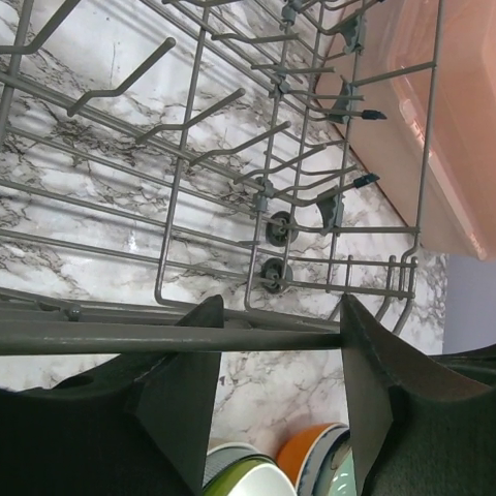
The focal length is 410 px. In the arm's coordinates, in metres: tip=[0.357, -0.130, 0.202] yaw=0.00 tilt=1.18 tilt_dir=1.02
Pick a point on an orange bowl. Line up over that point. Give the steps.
Orange bowl: at (292, 454)
Going straight down, the gripper lands at: (65, 287)
Gap right in the image ≈ 0.202 m
Gap up in the image ≈ -0.173 m
Image right, in the arm's axes = (cos(yaw), sin(yaw)) = (cos(0.00), sin(0.00)) = (1.000, 0.000)
Image up, in the arm's axes = (-sin(yaw), cos(yaw)) = (0.000, 1.000)
Move = gap right × image right + gap up × image up = 0.202 × (1.000, 0.000) + (-0.173) × (0.000, 1.000) = (0.202, -0.173) m
Target = tip + move = (0.357, -0.130) + (0.202, -0.173) = (0.559, -0.303) m
Distance to move = √(0.202² + (-0.173)²) = 0.266 m
Already lined up (within 0.02 m)? 0.266 ≥ 0.02, so no
